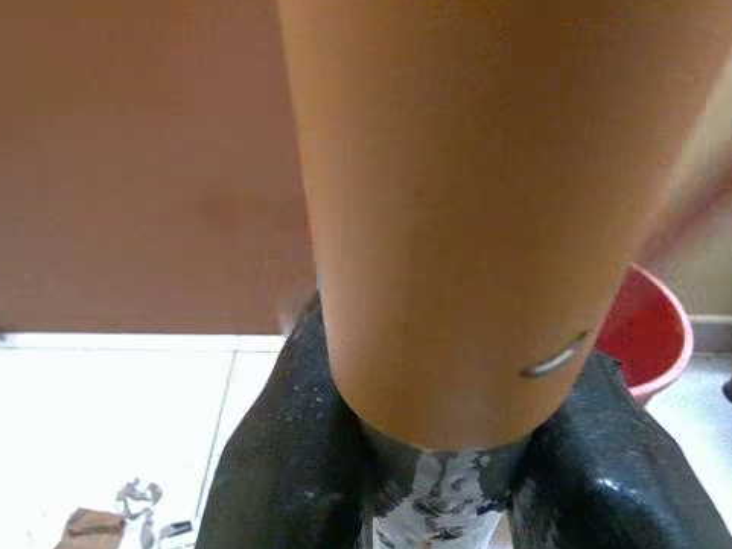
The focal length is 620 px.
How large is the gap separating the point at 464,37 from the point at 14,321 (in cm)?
119.6

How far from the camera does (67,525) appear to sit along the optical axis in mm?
818

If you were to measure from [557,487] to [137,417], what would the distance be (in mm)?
977

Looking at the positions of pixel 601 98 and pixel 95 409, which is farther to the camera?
pixel 95 409

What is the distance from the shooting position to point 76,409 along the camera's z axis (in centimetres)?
95.9

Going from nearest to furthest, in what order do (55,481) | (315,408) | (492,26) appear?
(492,26) → (315,408) → (55,481)

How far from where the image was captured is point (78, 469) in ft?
2.91

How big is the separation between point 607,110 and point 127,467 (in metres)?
0.96

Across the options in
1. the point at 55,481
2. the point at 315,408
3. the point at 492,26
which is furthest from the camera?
the point at 55,481

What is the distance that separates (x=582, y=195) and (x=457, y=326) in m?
0.02

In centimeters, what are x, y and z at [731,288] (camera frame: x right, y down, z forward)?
(57.0, 2.1, 96.2)

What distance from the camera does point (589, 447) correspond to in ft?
0.20

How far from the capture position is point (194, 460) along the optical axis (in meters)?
0.90

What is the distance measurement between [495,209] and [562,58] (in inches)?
0.52

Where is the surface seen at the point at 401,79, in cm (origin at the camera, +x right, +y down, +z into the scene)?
(0.3, -1.5, 4.7)

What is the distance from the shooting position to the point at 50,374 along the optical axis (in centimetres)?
101.3

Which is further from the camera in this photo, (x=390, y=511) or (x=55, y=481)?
(x=55, y=481)

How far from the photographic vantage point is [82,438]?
0.92m

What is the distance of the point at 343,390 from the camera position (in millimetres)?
64

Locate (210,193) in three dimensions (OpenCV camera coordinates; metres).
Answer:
(-0.216, -0.112, 0.877)

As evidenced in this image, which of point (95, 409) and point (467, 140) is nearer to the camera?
point (467, 140)

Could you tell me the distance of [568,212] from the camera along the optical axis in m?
0.05

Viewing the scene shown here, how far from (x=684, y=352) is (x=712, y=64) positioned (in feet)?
2.48
